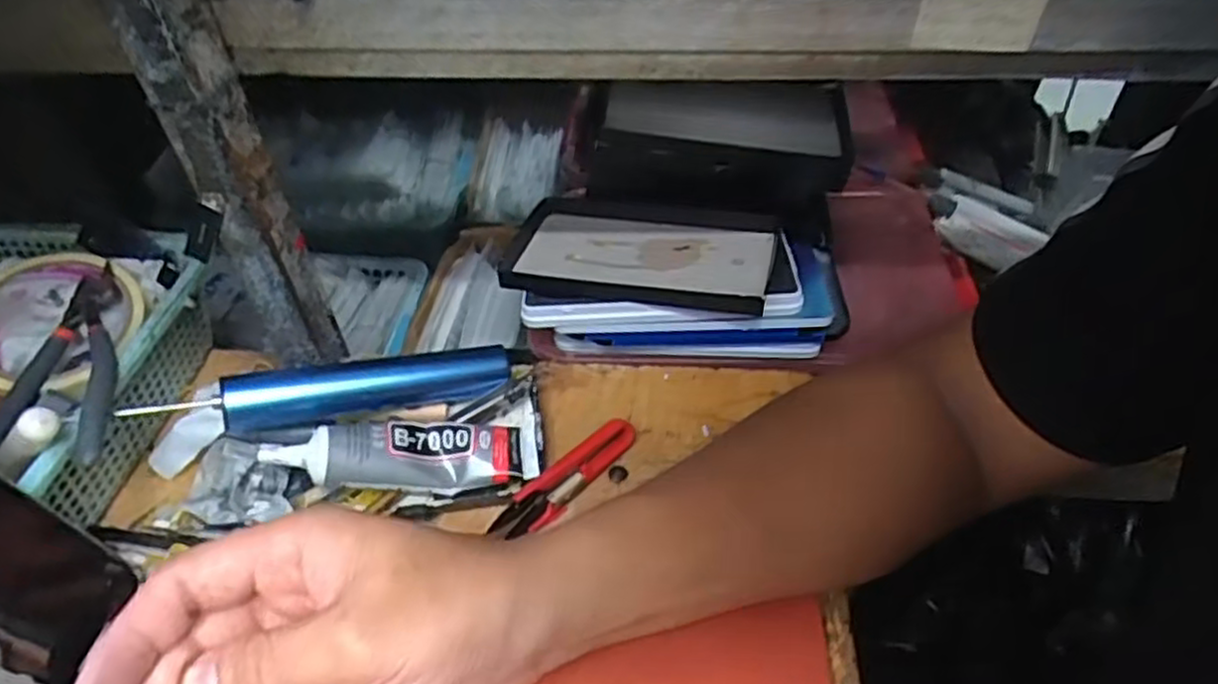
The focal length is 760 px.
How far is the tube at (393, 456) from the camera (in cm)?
40.2
